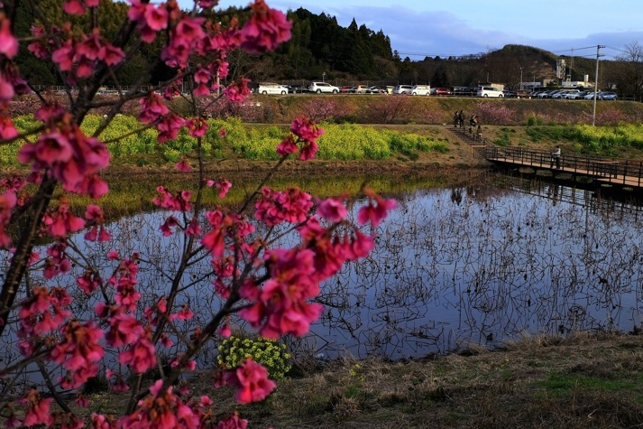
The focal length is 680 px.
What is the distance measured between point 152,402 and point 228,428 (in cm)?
68

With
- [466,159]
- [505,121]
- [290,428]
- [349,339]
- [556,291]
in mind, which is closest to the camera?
[290,428]

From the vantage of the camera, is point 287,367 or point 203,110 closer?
point 203,110

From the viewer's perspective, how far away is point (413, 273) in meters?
14.1

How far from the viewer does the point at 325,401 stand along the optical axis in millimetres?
7317

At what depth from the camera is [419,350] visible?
33.3ft

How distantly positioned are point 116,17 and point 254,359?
4102 cm

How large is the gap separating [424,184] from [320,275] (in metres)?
27.5

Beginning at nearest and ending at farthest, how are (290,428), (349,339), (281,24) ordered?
(281,24) < (290,428) < (349,339)

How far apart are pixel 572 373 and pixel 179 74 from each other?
245 inches

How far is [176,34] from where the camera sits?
2263mm

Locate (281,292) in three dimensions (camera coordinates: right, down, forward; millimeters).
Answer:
(-109, 216, 1911)

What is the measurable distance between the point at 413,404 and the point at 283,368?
217 cm

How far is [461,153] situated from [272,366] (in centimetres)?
3122

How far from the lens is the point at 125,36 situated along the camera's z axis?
2.67m

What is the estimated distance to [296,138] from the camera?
390 centimetres

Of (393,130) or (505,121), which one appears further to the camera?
(505,121)

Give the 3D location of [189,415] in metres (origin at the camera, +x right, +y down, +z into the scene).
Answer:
(-0.44, 0.67, 2.30)

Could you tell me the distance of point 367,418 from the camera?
6781 millimetres

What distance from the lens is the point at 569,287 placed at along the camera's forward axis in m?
13.0

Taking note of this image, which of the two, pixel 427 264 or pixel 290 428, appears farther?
pixel 427 264

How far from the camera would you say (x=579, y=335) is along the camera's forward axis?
10.0 meters

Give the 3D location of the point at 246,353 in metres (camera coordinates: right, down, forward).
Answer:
(-0.93, 1.73, 8.56)
